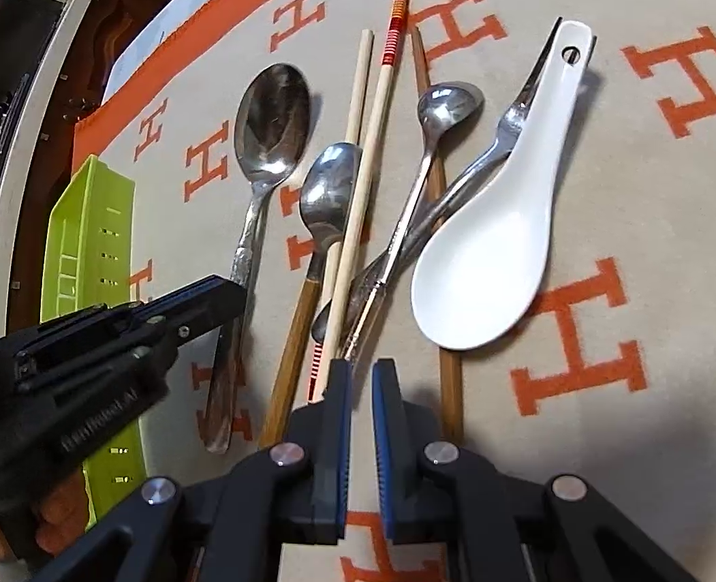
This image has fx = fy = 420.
* **the spot at pixel (450, 179) camera distance:** 15.7 cm.
* **the spot at pixel (563, 445)/the spot at pixel (58, 335) farther from lens:** The spot at pixel (58, 335).
* **the spot at pixel (697, 399) distance from viewpoint:** 9.6 cm.
* **sensor-to-spot at pixel (641, 360) distance:** 10.9 cm.
* **camera-to-spot at pixel (132, 199) distance:** 31.0 cm.
